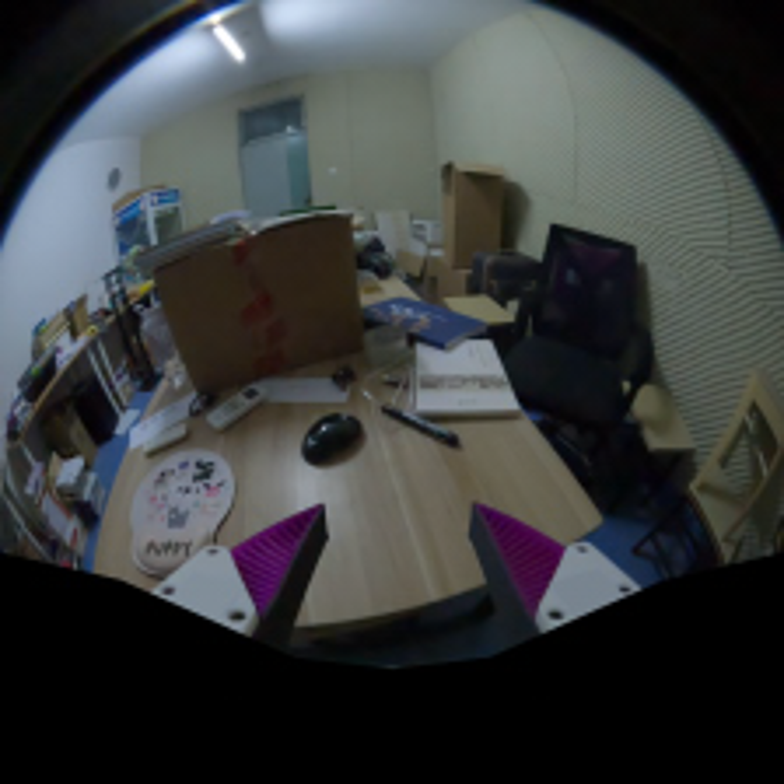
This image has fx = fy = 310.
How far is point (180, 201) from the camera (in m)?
2.595
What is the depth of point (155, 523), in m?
0.335
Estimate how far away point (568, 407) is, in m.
0.883
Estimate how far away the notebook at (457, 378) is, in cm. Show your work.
Actual size ≈ 16.9 cm
Edge pixels: (418, 378), (505, 378)
Size in the image = 505 - 418 = 87 px
Distance = focal length * actual size / size in the image = 310 * 16.9 / 87 = 60.2 cm
